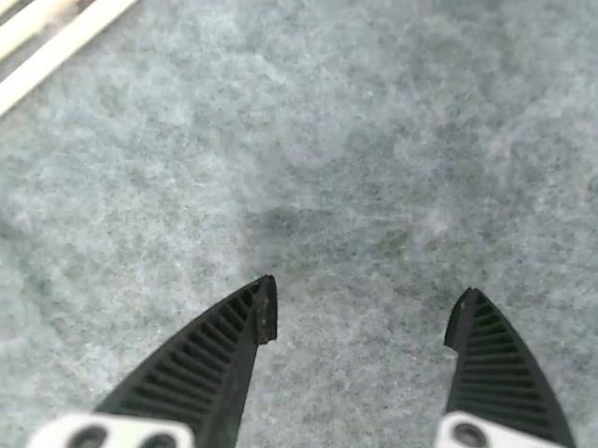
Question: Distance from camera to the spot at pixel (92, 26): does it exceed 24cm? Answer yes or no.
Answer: no

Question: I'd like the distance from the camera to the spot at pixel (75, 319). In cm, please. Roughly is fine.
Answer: 13cm

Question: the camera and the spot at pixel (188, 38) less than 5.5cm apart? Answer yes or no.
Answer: no

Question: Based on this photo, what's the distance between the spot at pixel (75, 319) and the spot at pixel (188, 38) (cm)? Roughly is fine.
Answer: 9cm

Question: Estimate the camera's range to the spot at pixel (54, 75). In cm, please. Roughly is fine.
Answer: 12cm

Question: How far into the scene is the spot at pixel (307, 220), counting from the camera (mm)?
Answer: 123mm

